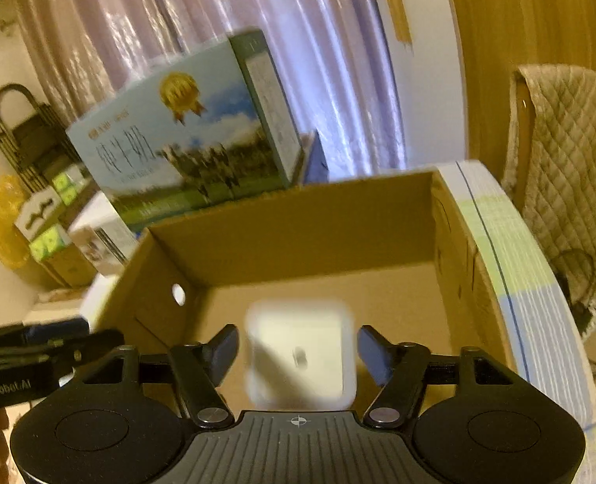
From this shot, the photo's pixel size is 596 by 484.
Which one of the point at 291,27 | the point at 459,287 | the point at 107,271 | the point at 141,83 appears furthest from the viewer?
the point at 291,27

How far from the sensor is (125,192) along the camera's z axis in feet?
1.182

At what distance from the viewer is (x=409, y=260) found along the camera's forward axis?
0.326 m

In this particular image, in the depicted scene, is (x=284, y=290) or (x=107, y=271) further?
(x=107, y=271)

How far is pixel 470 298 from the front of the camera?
174mm

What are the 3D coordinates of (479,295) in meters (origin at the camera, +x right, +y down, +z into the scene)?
(0.113, 0.032, 0.154)

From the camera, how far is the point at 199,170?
0.324 m

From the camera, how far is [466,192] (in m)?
0.398

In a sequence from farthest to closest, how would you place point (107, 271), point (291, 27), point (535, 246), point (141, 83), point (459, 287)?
point (291, 27) > point (107, 271) > point (535, 246) > point (141, 83) > point (459, 287)

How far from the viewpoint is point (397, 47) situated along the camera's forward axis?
0.776 metres

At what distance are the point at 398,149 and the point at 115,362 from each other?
54.89 inches

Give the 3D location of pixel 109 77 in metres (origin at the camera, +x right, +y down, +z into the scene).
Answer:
(-0.988, -0.887, 1.122)

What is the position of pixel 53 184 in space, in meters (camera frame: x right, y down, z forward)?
(-1.220, -0.314, 1.067)

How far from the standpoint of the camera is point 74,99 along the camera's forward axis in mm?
1206

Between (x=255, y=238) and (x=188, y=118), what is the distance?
15.3cm

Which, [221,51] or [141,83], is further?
[141,83]

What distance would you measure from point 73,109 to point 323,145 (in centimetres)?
153.0

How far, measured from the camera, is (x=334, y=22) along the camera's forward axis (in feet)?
3.058

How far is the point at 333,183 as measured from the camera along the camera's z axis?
26.9 cm

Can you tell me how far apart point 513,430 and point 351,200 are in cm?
25.1

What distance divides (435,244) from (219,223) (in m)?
0.240

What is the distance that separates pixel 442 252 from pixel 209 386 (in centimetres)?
24.9

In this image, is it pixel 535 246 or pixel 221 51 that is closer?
pixel 221 51
